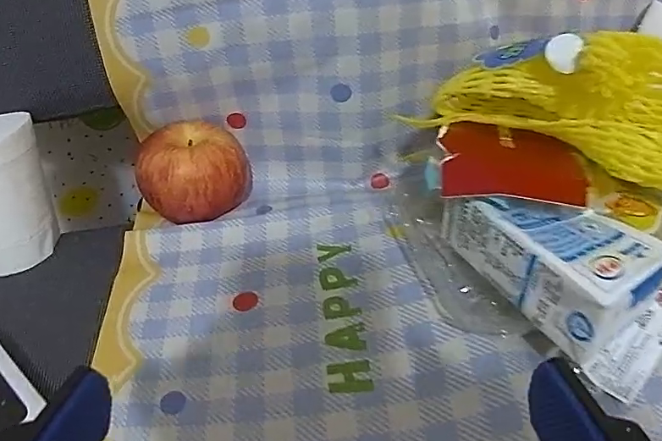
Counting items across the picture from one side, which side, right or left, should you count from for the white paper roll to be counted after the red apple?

right

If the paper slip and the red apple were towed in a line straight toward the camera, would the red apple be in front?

no

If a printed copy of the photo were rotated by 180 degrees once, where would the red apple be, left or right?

right

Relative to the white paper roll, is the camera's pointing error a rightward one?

yes

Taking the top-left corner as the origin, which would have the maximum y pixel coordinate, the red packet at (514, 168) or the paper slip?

the paper slip

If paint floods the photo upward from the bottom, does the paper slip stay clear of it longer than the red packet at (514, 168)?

no

